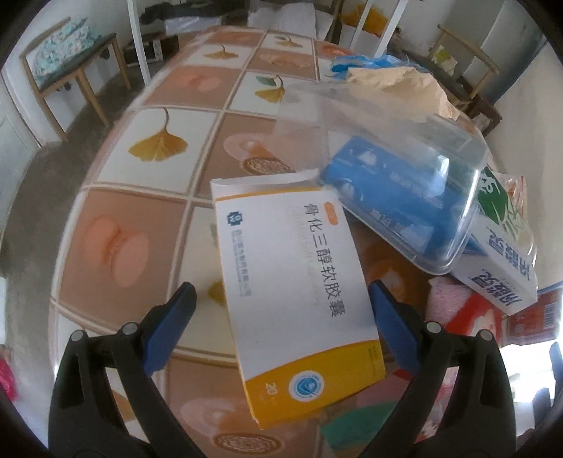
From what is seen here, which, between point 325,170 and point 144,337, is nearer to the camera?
point 144,337

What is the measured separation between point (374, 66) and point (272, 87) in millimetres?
115

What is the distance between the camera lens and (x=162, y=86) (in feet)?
0.606

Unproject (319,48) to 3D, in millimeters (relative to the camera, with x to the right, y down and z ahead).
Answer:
(68, -323, 295)

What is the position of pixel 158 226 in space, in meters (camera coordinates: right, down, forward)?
(-0.082, 0.001, 0.125)

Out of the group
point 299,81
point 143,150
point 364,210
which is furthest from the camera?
point 299,81

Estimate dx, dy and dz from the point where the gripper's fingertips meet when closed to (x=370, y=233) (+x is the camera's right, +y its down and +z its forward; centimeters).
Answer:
(6.5, -2.9, 2.1)

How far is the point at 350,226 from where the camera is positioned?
151 mm

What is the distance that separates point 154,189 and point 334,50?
0.393 m

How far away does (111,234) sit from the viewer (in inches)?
4.50

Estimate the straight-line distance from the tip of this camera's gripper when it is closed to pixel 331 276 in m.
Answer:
0.039

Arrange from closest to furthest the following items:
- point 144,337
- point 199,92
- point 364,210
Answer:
point 144,337, point 364,210, point 199,92

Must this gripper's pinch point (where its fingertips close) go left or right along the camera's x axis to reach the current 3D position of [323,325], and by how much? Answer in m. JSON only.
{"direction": "right", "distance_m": 0.019}

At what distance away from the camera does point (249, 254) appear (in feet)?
0.335

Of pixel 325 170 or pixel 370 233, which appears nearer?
pixel 325 170

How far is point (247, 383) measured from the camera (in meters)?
0.075

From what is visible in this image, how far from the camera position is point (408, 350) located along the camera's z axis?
62 millimetres

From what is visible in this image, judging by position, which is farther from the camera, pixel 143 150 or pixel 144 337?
pixel 143 150

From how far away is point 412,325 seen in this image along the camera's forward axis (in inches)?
2.64

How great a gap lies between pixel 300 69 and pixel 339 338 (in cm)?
30.8

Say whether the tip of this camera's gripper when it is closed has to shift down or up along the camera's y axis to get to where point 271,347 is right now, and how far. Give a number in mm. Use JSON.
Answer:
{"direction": "down", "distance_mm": 19}

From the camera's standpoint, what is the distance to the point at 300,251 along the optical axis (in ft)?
0.345

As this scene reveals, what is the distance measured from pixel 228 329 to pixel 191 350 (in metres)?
0.026

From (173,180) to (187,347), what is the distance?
0.370 feet

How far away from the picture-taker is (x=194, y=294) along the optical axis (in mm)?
106

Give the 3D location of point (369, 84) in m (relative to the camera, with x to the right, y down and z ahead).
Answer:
(0.074, -0.118, 0.145)
